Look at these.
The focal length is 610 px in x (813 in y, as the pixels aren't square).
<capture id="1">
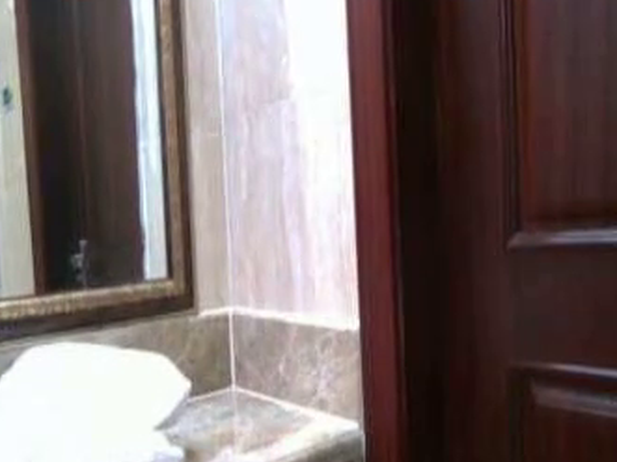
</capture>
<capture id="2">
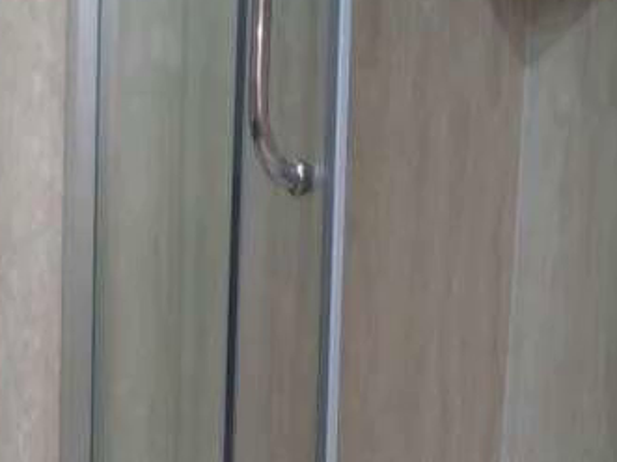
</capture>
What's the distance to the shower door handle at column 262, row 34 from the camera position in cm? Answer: 41.2 centimetres
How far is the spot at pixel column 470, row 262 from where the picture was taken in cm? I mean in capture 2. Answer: 116.3 centimetres
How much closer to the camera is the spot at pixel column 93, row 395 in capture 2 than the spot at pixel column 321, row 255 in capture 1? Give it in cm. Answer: 26.3 centimetres
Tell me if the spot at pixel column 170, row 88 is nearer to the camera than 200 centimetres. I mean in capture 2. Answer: yes
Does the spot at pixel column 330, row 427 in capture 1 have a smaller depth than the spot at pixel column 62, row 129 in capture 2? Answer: no
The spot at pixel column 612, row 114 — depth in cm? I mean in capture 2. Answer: 105.9 centimetres
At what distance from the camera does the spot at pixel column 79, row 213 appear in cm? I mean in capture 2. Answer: 74.0 centimetres
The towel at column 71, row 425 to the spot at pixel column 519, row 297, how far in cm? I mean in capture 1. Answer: 61.5 centimetres
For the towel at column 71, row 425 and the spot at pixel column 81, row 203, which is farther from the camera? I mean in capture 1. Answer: the spot at pixel column 81, row 203
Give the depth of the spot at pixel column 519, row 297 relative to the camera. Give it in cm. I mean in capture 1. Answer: 83.3 centimetres
